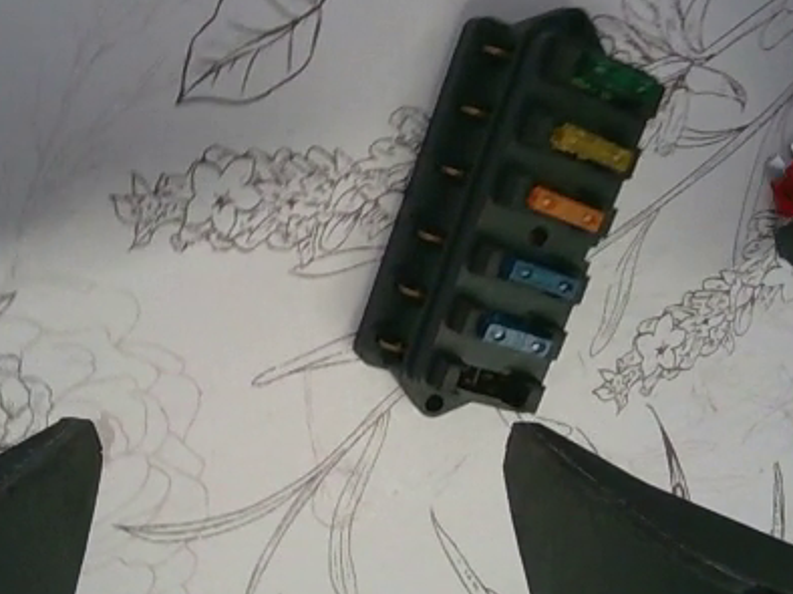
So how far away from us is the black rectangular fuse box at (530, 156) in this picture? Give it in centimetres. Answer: About 18.7 centimetres from the camera.
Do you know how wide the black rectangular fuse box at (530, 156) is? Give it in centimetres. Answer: 4.9 centimetres wide.
